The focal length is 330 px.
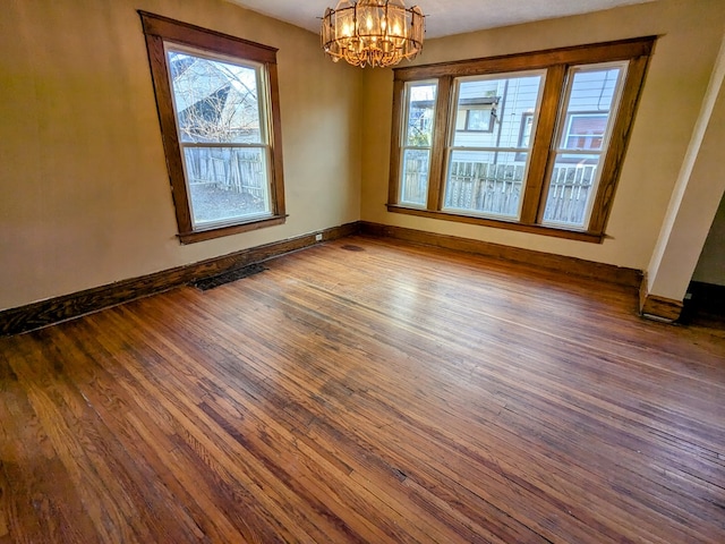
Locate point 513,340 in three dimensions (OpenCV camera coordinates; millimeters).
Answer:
(1201, 544, 2633)

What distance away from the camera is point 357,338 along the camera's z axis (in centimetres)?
263

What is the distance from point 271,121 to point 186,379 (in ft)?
10.0

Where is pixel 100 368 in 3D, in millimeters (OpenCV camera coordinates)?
(-1744, 644, 2205)

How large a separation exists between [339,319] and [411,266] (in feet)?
5.23

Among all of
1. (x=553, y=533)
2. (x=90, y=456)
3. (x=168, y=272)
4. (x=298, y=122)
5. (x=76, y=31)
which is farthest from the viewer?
(x=298, y=122)

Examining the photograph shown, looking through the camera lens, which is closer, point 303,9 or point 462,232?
point 303,9

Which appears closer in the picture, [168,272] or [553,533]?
[553,533]

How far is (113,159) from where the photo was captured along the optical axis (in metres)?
2.83

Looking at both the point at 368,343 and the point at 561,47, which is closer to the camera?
the point at 368,343

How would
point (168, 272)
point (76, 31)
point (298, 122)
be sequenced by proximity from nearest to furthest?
point (76, 31) → point (168, 272) → point (298, 122)

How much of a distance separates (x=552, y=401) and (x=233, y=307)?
2.60m

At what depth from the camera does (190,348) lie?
245 cm

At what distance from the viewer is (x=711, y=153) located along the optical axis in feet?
8.47

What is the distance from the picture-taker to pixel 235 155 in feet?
12.2

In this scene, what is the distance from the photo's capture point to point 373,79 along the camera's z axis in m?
4.97

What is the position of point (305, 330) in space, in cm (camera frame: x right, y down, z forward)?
(-47, 48, 272)

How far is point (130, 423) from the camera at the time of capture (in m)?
1.78

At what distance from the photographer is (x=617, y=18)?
325 cm

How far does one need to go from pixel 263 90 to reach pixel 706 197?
170 inches

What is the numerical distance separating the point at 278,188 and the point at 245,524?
360 centimetres

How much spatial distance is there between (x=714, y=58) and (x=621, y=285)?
2.20 m

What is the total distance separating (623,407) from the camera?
1.98 meters
